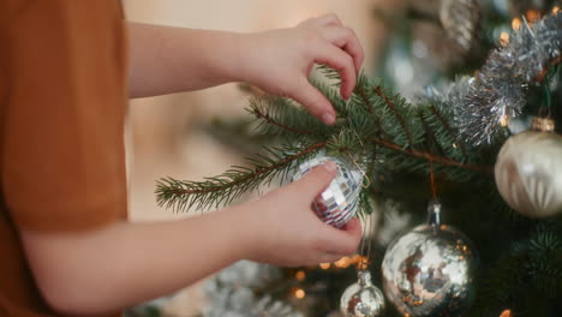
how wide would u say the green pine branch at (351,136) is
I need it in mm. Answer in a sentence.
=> The green pine branch at (351,136) is approximately 124 mm in width.
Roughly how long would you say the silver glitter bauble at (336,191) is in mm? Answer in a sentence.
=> Taking its longest dimension, the silver glitter bauble at (336,191) measures about 54 mm.
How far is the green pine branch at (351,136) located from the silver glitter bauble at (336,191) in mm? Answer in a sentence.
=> The silver glitter bauble at (336,191) lies at a distance from the green pine branch at (351,136) of about 72 mm.
